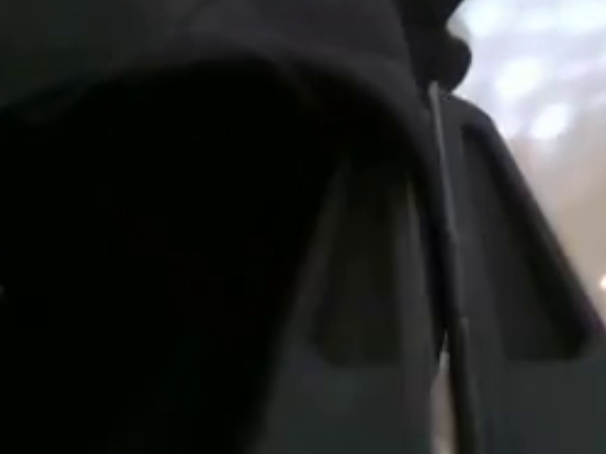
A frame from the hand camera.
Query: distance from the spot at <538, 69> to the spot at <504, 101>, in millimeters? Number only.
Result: 25
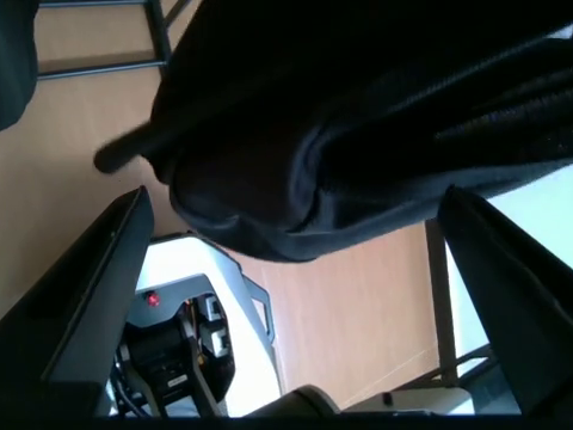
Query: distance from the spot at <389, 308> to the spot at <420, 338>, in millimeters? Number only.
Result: 258
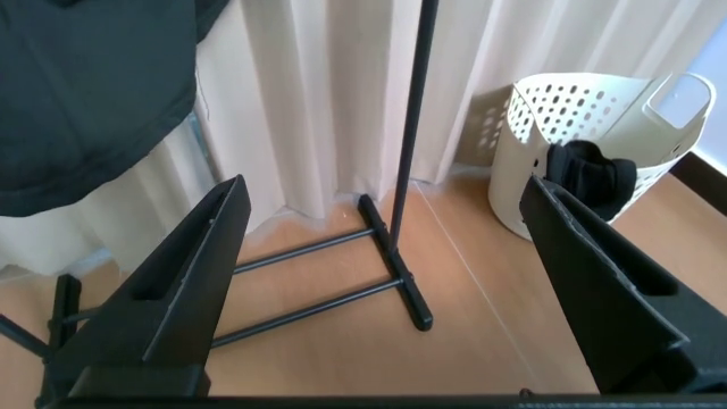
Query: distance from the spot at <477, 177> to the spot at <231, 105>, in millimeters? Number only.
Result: 791
